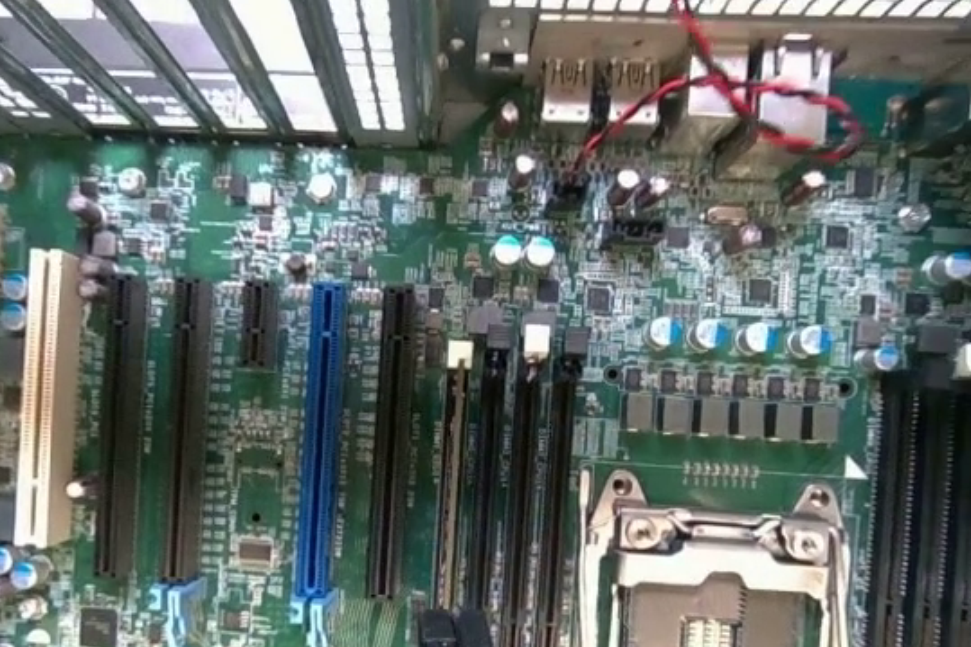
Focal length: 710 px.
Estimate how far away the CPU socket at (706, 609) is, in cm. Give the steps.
Actual span: about 7.4 cm
Edges: (580, 601), (846, 619)
Apparent span = sqrt((846 - 580)^2 + (619 - 601)^2) = 267 px
Depth = focal length * actual span / apparent span = 710 * 7.4 / 267 = 19.7 cm
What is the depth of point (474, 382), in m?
0.205
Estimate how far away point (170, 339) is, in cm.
21.3
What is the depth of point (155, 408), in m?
0.214
